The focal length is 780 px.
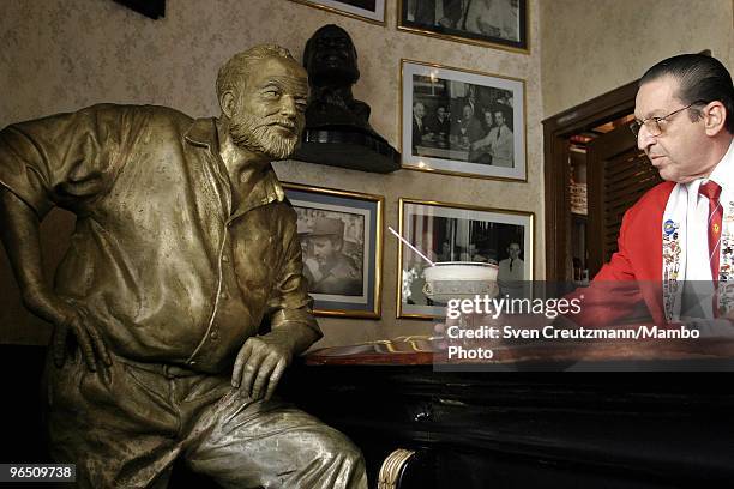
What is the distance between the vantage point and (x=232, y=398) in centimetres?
213

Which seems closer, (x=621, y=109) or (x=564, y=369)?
(x=564, y=369)

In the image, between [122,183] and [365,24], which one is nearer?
[122,183]

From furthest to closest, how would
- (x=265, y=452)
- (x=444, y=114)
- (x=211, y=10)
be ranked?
(x=444, y=114)
(x=211, y=10)
(x=265, y=452)

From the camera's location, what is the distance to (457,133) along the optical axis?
4512 mm

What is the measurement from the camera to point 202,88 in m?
3.71

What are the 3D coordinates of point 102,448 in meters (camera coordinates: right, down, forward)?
(-0.68, 0.53, 2.01)

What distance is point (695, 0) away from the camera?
382 centimetres

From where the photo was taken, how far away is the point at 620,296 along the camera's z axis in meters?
2.42

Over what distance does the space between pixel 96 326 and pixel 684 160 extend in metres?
1.81

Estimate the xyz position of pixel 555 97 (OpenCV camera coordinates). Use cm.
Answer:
(113, -88, 467)

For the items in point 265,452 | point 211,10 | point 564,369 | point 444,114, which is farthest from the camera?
point 444,114

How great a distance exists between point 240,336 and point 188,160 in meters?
0.52

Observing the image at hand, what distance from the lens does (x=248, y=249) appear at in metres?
2.24

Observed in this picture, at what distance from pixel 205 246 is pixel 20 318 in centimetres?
122

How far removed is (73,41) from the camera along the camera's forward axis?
3273 mm

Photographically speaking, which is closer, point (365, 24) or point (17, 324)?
point (17, 324)

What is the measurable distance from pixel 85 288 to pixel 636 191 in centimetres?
304

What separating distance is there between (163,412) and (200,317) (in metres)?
0.27

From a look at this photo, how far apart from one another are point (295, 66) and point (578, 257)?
3.01m

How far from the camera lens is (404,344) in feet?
6.87

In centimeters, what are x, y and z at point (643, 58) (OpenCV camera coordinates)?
(145, -98, 409)

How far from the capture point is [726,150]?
2416 mm
